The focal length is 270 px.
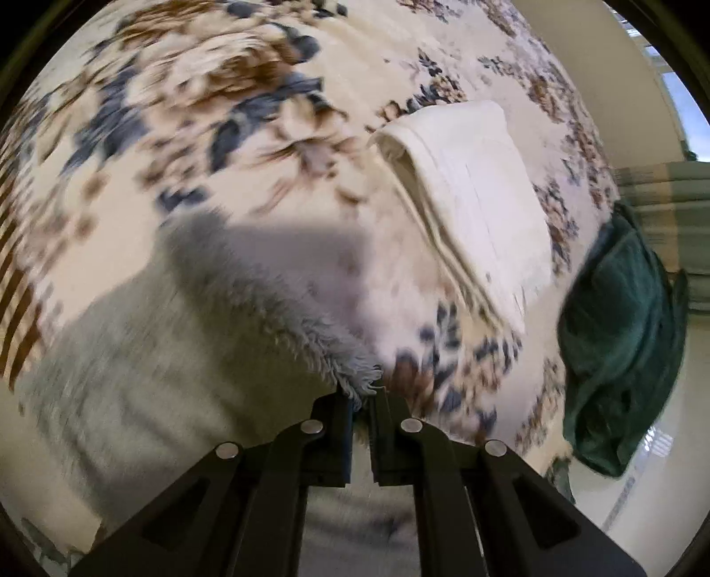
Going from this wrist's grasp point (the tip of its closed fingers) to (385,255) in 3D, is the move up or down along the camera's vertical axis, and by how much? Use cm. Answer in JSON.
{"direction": "up", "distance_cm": 7.5}

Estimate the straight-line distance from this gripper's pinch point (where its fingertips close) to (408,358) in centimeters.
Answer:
15.8

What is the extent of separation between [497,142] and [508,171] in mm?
43

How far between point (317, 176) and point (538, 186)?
40.2 centimetres

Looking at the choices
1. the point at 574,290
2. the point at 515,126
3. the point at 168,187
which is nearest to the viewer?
the point at 168,187

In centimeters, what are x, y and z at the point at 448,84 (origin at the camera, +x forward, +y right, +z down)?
(27.3, 13.1, -30.5)

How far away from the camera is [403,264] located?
263 millimetres

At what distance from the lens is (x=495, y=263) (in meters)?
0.271

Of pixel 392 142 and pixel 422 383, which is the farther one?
pixel 422 383

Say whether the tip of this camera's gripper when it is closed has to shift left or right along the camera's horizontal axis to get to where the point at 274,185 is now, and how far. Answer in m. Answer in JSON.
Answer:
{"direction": "left", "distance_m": 0.072}

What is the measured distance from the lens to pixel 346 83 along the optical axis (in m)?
0.221

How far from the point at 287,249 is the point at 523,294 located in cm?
29.6

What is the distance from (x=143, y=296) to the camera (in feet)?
0.577

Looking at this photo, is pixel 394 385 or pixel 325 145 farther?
pixel 394 385

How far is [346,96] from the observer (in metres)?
0.223

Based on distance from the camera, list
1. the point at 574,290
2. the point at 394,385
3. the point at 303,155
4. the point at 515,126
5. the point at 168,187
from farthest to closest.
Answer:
the point at 574,290, the point at 515,126, the point at 394,385, the point at 303,155, the point at 168,187

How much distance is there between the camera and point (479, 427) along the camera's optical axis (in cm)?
34.3

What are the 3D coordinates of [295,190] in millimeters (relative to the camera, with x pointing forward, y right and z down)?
(216, -54, -94)

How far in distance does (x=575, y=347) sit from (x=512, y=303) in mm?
294

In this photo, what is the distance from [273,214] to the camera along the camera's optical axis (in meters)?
0.211

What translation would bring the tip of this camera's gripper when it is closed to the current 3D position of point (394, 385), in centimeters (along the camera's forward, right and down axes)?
(14.2, 4.0, 5.9)

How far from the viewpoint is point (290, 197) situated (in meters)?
0.215

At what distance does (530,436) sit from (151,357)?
0.661 meters

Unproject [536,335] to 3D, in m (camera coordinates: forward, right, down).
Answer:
(0.390, 0.318, 0.067)

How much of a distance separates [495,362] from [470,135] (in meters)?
0.307

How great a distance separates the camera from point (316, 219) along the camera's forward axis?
225 millimetres
